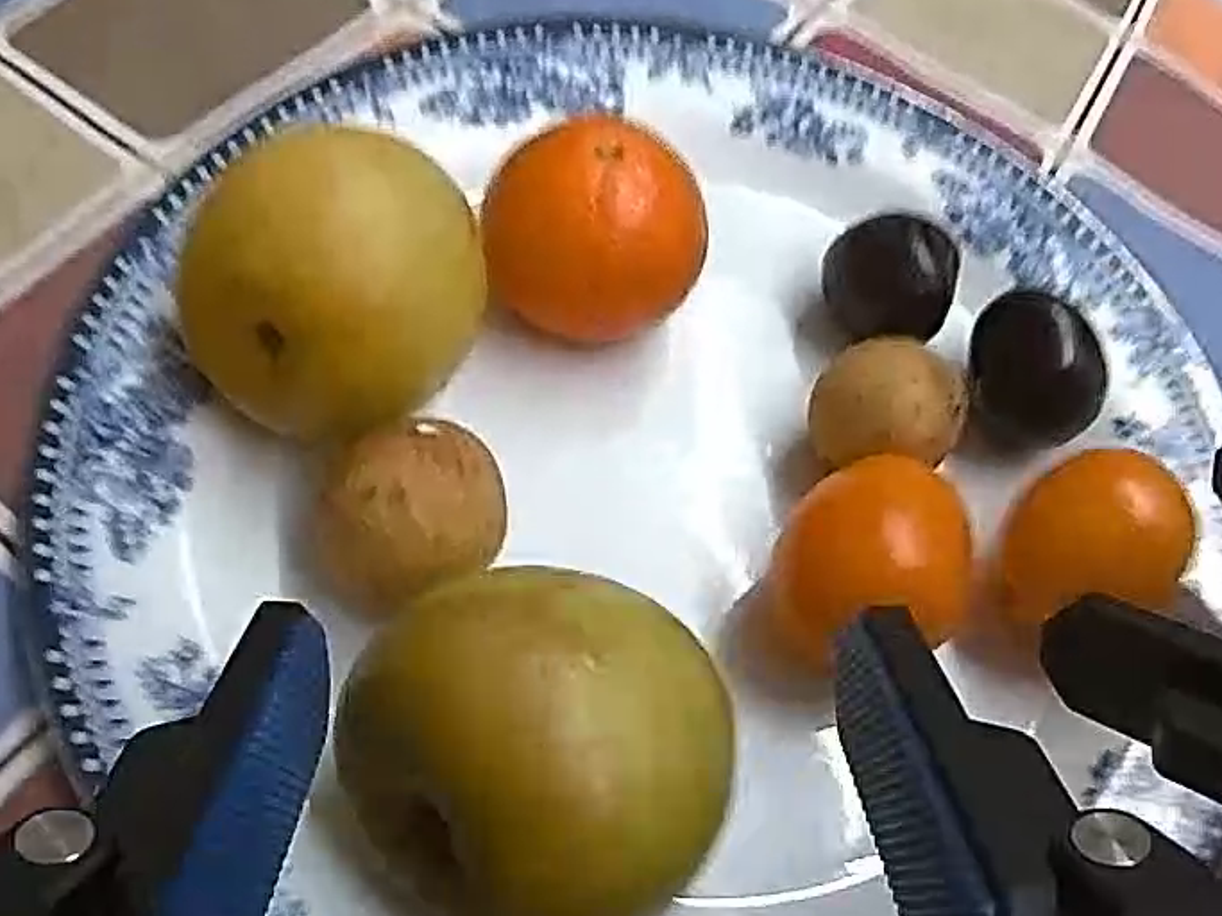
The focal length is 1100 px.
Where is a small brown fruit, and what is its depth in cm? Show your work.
Pixel: (886, 396)
Edge pixels: (809, 406), (967, 397)
Apparent size = √((967 - 809)² + (406 - 397)²) = 158 px
Real size ≈ 2.7 cm
Distance = focal length · real size / apparent size = 1100 · 2.7 / 158 = 18.8 cm
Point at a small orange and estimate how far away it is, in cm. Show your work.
Pixel: (589, 210)
Edge pixels: (512, 311), (673, 150)
Apparent size = √((673 - 512)² + (311 - 150)²) = 228 px
Real size ≈ 3.9 cm
Distance = focal length · real size / apparent size = 1100 · 3.9 / 228 = 18.8 cm
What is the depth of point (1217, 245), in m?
0.249
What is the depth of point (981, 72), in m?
0.277
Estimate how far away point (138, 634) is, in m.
0.146
